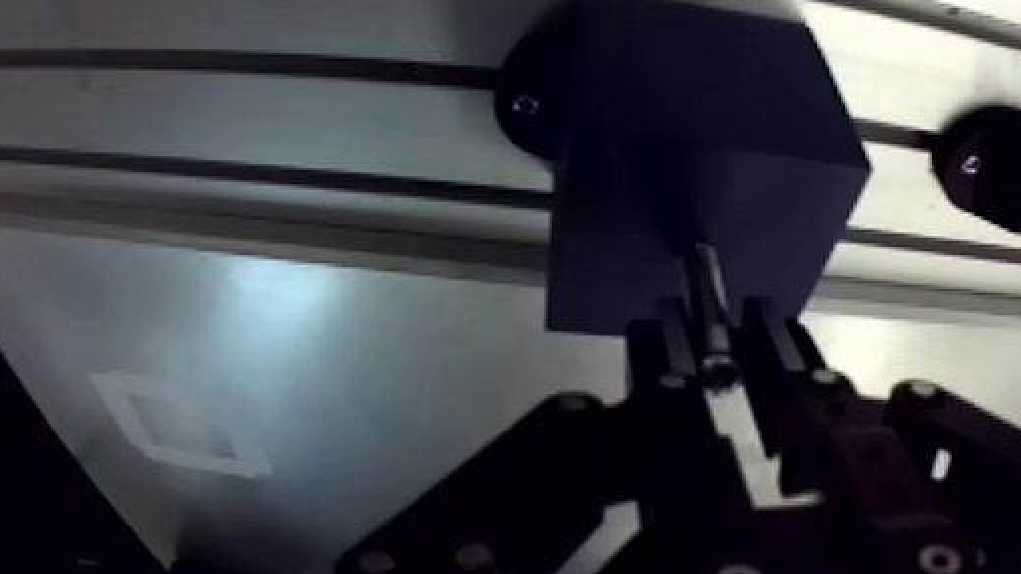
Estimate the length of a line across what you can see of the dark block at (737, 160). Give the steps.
True size ~ 7.6 cm
Opposite edges: (558, 165), (863, 157)
Size in the image = sqrt((863 - 558)**2 + (165 - 157)**2) = 305 px
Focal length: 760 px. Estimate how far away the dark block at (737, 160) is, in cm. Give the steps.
Distance = focal length * true size / size in the image = 760 * 7.6 / 305 = 18.9 cm
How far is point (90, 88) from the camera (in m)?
0.240
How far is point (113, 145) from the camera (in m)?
0.260
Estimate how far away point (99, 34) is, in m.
0.224
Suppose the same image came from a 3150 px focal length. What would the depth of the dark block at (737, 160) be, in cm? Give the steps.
Distance = focal length * true size / size in the image = 3150 * 7.6 / 305 = 78.5 cm
